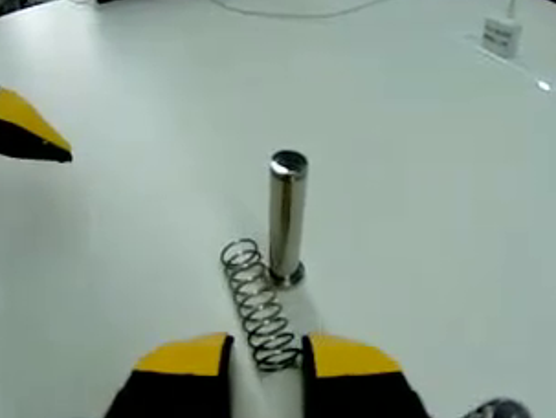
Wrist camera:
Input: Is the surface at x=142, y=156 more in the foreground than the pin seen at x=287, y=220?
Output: nope
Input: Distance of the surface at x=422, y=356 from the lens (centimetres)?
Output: 12.9 centimetres
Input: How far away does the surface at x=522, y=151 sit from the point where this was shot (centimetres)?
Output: 21.9 centimetres
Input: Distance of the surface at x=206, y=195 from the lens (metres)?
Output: 0.189 metres
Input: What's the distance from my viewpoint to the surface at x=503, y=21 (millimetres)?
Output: 315 millimetres
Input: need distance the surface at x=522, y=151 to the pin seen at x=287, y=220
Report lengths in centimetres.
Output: 18.9 centimetres
